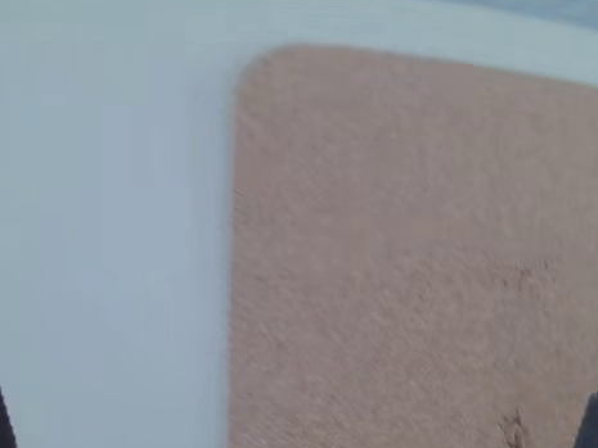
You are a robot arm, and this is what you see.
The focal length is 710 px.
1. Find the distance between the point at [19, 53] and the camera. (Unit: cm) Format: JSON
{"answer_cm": 33.4}
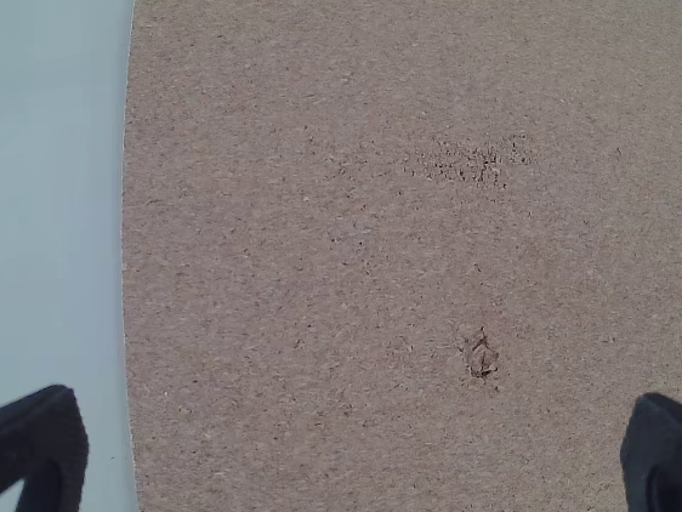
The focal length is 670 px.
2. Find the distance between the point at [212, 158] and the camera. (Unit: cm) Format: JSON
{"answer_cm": 23.3}
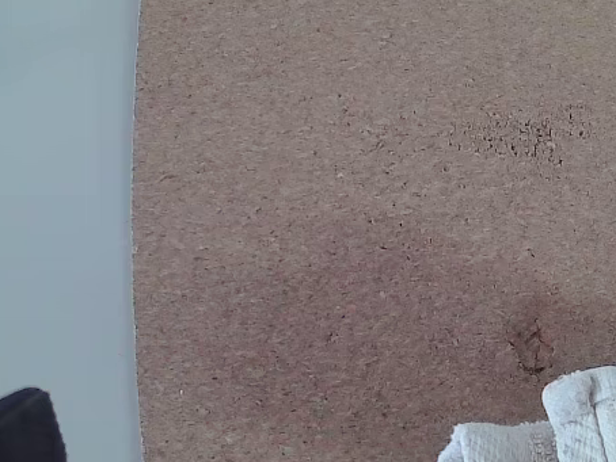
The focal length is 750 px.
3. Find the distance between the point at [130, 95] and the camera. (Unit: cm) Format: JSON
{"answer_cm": 24.1}
